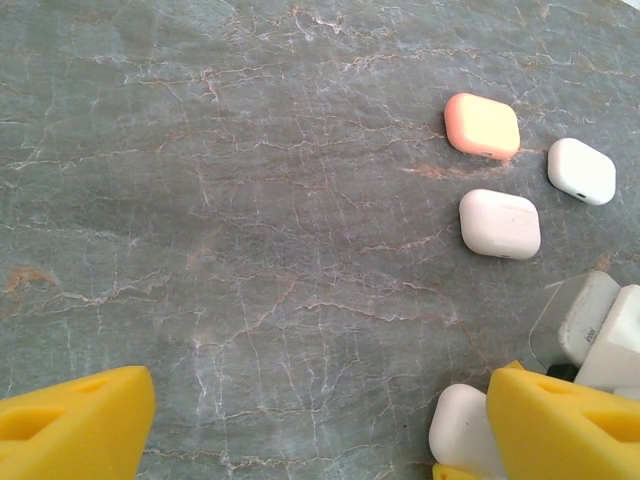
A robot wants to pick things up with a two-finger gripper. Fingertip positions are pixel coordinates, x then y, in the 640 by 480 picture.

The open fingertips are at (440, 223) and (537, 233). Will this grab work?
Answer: Yes

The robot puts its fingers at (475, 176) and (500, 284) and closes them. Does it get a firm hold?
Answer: Yes

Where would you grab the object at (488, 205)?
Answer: [[487, 188], [497, 273]]

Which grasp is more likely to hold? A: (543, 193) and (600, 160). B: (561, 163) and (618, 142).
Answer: A

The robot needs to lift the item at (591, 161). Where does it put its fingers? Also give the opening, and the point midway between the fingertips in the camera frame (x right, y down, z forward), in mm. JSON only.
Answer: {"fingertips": [[574, 136], [575, 223]], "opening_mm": 85, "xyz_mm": [213, -52, 320]}

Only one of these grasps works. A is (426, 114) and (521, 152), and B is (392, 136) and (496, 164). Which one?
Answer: A

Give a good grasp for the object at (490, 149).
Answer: [[425, 114], [521, 151]]

